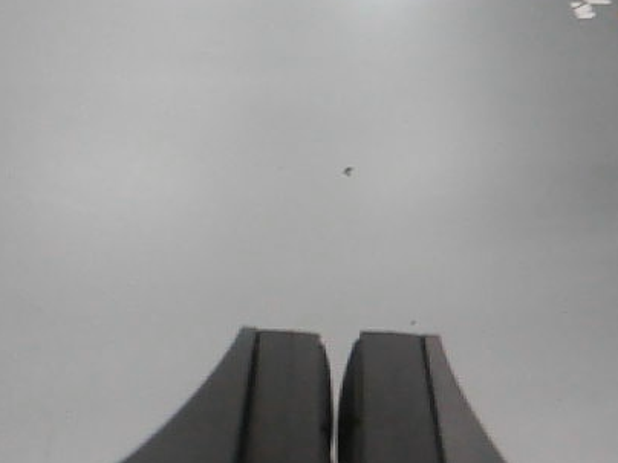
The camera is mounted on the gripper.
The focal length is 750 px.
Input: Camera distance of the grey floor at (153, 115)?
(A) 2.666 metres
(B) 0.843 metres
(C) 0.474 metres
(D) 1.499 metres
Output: (D)
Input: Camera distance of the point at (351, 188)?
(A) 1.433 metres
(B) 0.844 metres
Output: (A)
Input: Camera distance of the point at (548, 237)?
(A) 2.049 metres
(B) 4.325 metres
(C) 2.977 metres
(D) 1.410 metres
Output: (D)
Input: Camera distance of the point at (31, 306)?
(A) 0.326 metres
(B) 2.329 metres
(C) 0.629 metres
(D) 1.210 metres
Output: (D)
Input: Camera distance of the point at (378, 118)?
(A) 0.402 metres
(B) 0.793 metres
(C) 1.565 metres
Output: (C)
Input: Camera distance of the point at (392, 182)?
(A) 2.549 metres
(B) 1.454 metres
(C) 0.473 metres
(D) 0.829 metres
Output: (B)
